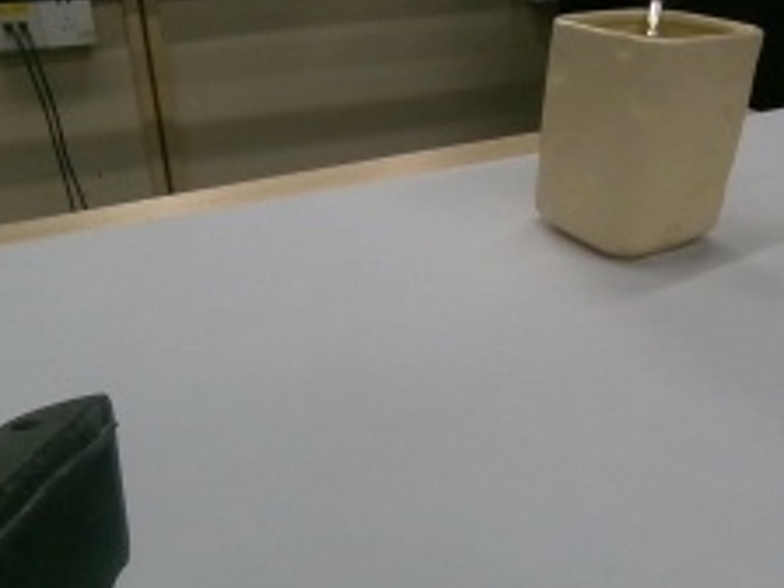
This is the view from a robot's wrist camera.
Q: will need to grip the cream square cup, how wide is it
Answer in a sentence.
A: I'd put it at 96 mm.
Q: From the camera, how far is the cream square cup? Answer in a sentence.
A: Its depth is about 345 mm.
